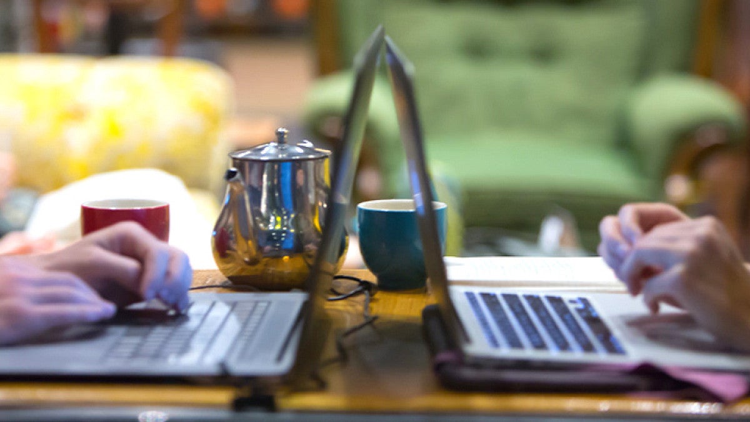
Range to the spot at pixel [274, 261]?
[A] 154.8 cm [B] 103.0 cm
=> [B]
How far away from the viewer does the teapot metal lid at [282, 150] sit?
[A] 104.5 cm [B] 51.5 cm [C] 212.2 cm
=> [A]
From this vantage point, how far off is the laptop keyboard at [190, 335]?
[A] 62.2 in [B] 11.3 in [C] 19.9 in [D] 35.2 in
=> [D]
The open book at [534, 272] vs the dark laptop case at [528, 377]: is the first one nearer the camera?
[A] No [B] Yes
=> [A]
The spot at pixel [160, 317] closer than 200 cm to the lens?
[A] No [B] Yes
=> [B]
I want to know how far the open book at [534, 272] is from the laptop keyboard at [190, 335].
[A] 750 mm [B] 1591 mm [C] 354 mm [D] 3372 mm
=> [C]
